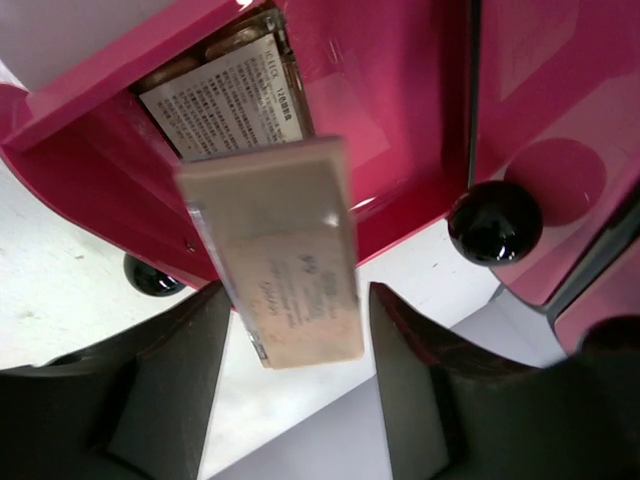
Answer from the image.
Query: What is the depth value of the open pink bottom drawer @ (400, 150)?
Result: Approx. 22.0cm.
Query: From the camera's viewpoint, is the flat beige rectangular compact @ (279, 256) closer in than the spot at (84, 336)?
Result: Yes.
Query: If I'm looking through this camera, how far away is the spot at (283, 275)?
Result: Approx. 11.9cm.
Query: Which is closer to the camera if you compare the spot at (279, 405) and the spot at (174, 169)?
Result: The spot at (174, 169).
Query: Estimate depth: the spot at (220, 409).
Result: Approx. 46.0cm.
